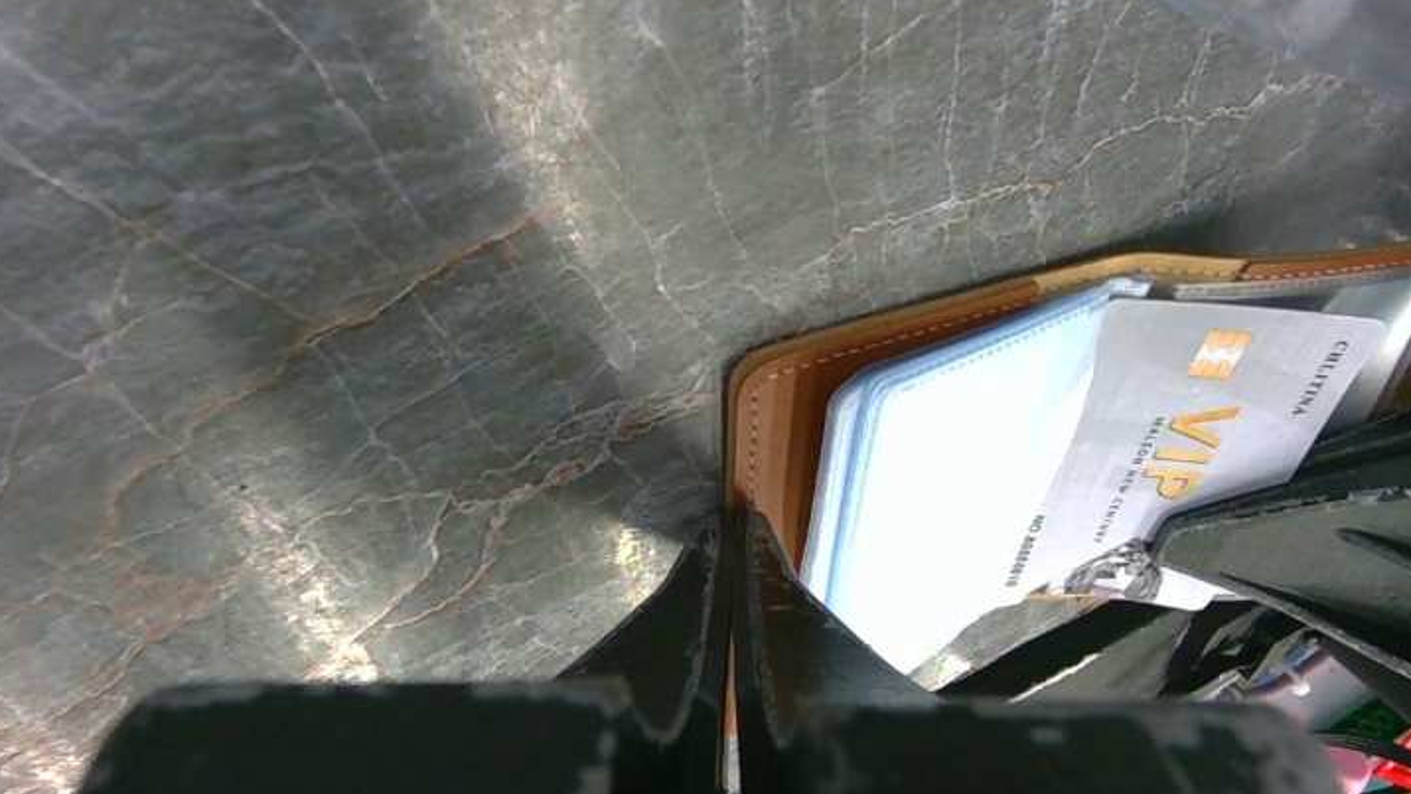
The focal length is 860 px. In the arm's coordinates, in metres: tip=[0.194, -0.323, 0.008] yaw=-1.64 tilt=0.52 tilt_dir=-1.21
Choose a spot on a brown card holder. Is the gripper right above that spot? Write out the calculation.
Brown card holder: pixel (790, 374)
Going straight down, the gripper lands at: (725, 521)
Offset right in the picture ≈ 0.010 m
Offset up in the picture ≈ 0.031 m
Picture right, in the arm's axes = (cos(yaw), sin(yaw)) = (cos(-1.64), sin(-1.64)) = (-0.069, -0.998)
Picture up, in the arm's axes = (-sin(yaw), cos(yaw)) = (0.998, -0.069)
Move = offset right × picture right + offset up × picture up = 0.010 × (-0.069, -0.998) + 0.031 × (0.998, -0.069) = (0.030, -0.012) m
Goal = tip + move = (0.194, -0.323) + (0.030, -0.012) = (0.224, -0.335) m
Distance to move = √(0.030² + (-0.012)²) = 0.032 m
Lined up (within 0.02 m)? 0.032 ≥ 0.02, so no
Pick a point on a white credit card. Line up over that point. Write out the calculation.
White credit card: pixel (1220, 382)
Going straight down, the gripper lands at: (725, 521)
Offset right in the picture ≈ 0.099 m
Offset up in the picture ≈ 0.010 m
Picture right, in the arm's axes = (cos(yaw), sin(yaw)) = (cos(-1.64), sin(-1.64)) = (-0.069, -0.998)
Picture up, in the arm's axes = (-sin(yaw), cos(yaw)) = (0.998, -0.069)
Move = offset right × picture right + offset up × picture up = 0.099 × (-0.069, -0.998) + 0.010 × (0.998, -0.069) = (0.003, -0.099) m
Goal = tip + move = (0.194, -0.323) + (0.003, -0.099) = (0.197, -0.422) m
Distance to move = √(0.003² + (-0.099)²) = 0.099 m
Lined up already (within 0.02 m)? 0.099 ≥ 0.02, so no
